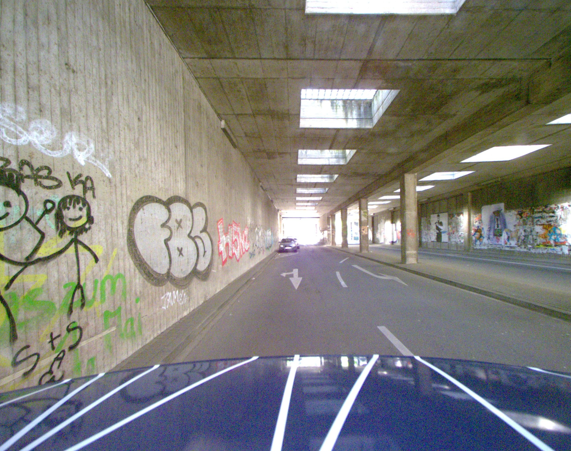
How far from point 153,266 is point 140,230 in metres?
0.61

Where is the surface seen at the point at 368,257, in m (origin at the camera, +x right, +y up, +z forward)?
(5.35, -2.05, 14.71)

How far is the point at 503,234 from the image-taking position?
46.8ft

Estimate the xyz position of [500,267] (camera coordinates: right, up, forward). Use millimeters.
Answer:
(9762, -1906, 10038)

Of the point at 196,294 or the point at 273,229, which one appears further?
the point at 273,229

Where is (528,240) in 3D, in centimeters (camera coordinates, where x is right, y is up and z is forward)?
(1392, -85, 1262)

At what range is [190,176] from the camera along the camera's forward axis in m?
4.99

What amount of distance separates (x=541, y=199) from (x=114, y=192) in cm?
1832

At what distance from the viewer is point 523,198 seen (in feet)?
42.7

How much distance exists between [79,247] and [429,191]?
831 inches

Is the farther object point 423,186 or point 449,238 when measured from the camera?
point 449,238

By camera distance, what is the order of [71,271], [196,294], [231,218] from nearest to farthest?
[71,271] → [196,294] → [231,218]

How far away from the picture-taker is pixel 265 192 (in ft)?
57.1

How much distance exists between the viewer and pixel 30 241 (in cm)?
200

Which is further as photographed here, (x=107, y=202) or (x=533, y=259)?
(x=533, y=259)

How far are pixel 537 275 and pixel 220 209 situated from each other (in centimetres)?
1151

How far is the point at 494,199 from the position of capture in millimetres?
15001

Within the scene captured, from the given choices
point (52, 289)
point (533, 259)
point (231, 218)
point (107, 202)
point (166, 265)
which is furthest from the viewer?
point (533, 259)

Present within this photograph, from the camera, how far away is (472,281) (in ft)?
22.3

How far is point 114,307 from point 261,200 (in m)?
12.8

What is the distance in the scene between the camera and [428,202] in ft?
73.8

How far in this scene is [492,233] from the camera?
49.6ft

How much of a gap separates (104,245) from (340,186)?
1433 cm
